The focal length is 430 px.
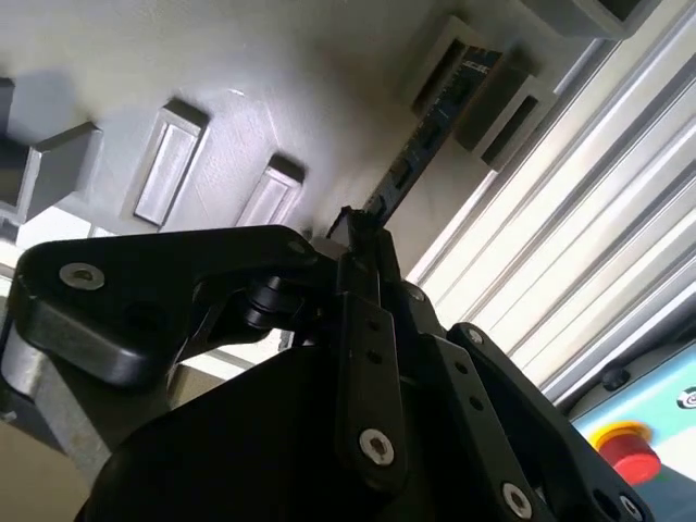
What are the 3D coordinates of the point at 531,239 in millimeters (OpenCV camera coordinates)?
(97, -11, 226)

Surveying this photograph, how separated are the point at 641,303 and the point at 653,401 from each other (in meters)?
0.056

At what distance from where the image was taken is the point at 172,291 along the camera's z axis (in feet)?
0.257

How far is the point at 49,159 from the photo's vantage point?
15.8 cm

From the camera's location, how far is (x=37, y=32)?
165 millimetres

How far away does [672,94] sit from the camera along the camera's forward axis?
19.1 cm

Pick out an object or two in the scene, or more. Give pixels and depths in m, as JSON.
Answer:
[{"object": "ram", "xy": [430, 121], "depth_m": 0.150}, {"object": "red button", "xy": [631, 446], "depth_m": 0.243}]

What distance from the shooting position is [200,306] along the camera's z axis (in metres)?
0.090

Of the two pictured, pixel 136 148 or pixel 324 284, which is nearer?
pixel 324 284

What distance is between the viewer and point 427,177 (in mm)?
200

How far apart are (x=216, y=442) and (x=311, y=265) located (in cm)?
5.7

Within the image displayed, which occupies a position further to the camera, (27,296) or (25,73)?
(25,73)

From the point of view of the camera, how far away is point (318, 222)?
209 mm

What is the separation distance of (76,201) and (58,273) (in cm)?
15.5

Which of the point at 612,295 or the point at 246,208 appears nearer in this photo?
the point at 246,208

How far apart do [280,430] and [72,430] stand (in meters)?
0.030

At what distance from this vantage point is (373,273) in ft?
0.413

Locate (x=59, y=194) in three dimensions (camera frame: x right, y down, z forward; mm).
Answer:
(-122, -28, 181)
